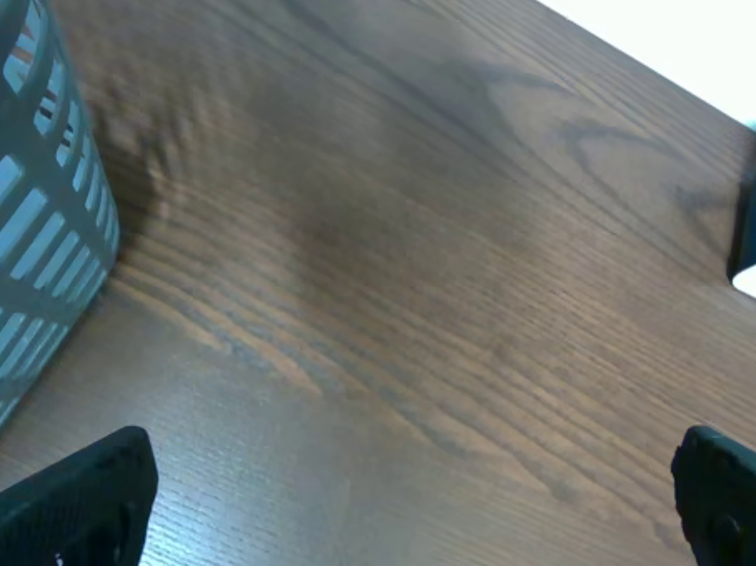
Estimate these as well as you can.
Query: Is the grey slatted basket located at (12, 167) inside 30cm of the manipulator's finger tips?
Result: yes
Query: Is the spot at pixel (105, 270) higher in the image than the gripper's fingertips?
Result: yes
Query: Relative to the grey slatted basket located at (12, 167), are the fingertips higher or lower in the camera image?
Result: lower
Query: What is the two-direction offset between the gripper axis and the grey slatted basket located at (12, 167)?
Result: 12.1cm left / 2.8cm up
